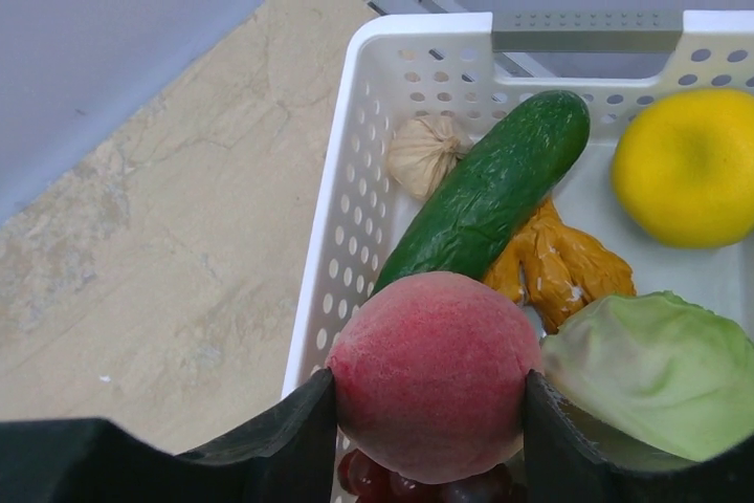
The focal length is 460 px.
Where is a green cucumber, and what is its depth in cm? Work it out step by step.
Pixel: (483, 203)
Edge pixels: (451, 174), (518, 227)
Size in the image = √((518 - 451)² + (227 - 174)²) = 85 px
True size ≈ 4.0 cm
Depth = focal length · true size / size in the image = 460 · 4.0 / 85 = 21.6 cm
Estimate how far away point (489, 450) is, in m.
0.13
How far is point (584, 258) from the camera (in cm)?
22.8
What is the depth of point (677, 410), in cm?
14.5
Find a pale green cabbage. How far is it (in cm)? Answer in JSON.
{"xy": [652, 362], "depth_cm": 15.1}
